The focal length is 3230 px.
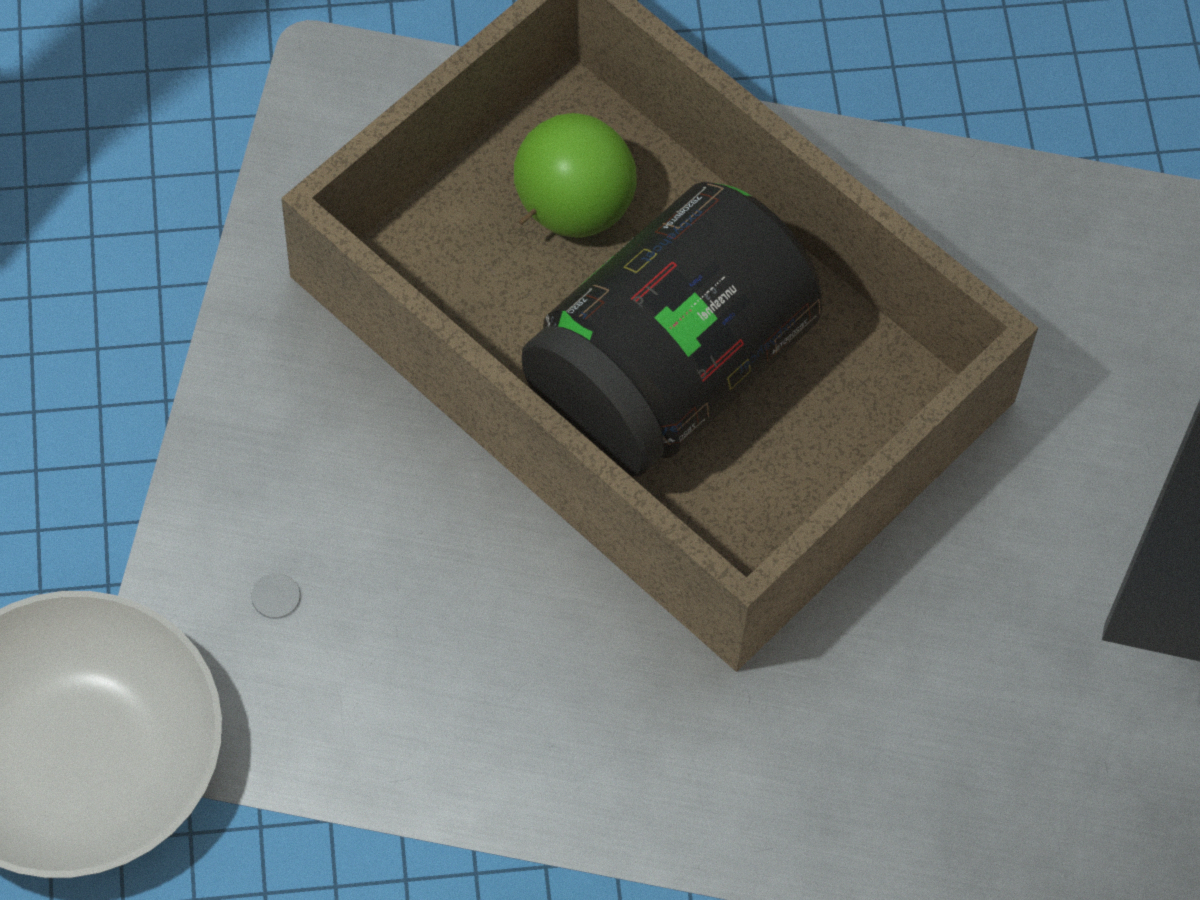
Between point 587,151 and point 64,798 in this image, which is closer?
point 64,798

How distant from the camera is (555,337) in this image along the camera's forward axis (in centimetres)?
148.7

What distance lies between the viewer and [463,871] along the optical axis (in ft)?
4.78

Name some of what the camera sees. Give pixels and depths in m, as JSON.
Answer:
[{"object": "coin", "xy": [275, 596], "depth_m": 1.510}, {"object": "bowl", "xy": [98, 732], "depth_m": 1.475}]

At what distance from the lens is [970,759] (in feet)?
4.88

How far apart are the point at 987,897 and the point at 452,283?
1.308 feet

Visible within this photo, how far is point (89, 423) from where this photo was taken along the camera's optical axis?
1.55 metres

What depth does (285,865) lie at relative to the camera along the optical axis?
4.771 feet

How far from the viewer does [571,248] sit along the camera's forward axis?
1.60m

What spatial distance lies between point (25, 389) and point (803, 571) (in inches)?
15.34

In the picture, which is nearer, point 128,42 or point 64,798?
point 64,798

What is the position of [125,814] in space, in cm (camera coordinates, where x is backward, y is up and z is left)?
(-145.7, -16.5, 21.4)

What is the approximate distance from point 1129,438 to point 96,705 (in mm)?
510

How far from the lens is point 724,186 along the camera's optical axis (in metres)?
1.52

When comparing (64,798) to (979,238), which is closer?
(64,798)

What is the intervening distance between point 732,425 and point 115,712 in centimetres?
32.4

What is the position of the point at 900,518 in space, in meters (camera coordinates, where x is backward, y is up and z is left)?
(-1.541, -0.033, -0.143)

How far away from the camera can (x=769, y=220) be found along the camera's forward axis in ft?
4.94
